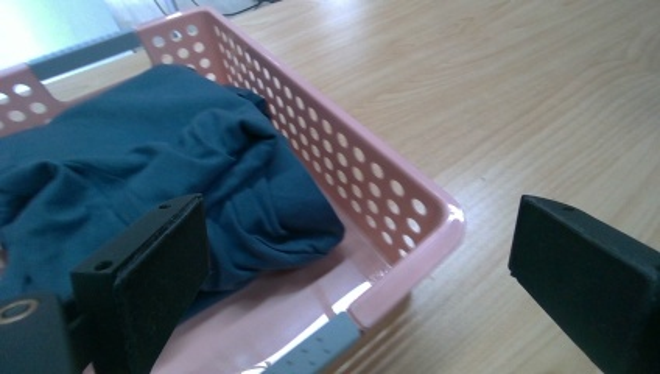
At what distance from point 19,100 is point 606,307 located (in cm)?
35.3

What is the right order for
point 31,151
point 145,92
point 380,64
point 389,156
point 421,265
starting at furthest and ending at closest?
point 380,64 > point 145,92 > point 31,151 > point 389,156 > point 421,265

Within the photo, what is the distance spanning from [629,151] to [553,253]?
0.265 meters

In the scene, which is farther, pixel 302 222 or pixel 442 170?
pixel 442 170

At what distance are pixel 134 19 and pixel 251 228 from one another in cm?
227.5

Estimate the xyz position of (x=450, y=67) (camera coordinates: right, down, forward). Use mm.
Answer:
(128, -124, 351)

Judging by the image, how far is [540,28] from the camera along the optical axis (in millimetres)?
389

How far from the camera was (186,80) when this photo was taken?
0.268 m

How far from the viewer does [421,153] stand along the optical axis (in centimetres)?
27.6

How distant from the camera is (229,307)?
204 mm

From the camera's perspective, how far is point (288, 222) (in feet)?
0.638

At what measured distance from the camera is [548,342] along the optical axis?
0.593 feet

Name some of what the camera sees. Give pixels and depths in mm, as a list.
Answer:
- cloth (154,170): 174 mm
- basket (403,194): 166 mm

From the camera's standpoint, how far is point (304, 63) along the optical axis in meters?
0.377

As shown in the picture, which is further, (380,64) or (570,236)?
(380,64)

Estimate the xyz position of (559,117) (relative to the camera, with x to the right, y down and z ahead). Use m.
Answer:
(0.202, -0.060, 0.292)

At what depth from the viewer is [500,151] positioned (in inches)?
10.67

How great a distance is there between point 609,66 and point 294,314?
1.258 feet
